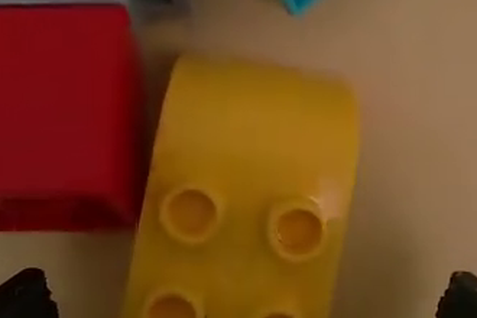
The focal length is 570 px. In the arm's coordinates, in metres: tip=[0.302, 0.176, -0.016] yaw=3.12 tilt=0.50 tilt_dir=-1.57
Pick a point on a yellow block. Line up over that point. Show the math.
Yellow block: at (237, 236)
Where the gripper would land: (245, 302)
Error right in the picture ≈ 0.000 m
Error up in the picture ≈ 0.013 m
Picture right, in the arm's axes = (cos(yaw), sin(yaw)) = (cos(3.12), sin(3.12)) = (-1.000, 0.022)
Picture up, in the arm's axes = (-sin(yaw), cos(yaw)) = (-0.022, -1.000)
Move = error right × picture right + error up × picture up = 0.000 × (-1.000, 0.022) + 0.013 × (-0.022, -1.000) = (0.000, -0.013) m
Goal = tip + move = (0.302, 0.176) + (0.000, -0.013) = (0.302, 0.163) m
Distance to move = √(0.000² + (-0.013)²) = 0.013 m
Lined up before moving (within 0.02 m)? 0.013 < 0.02, so yes
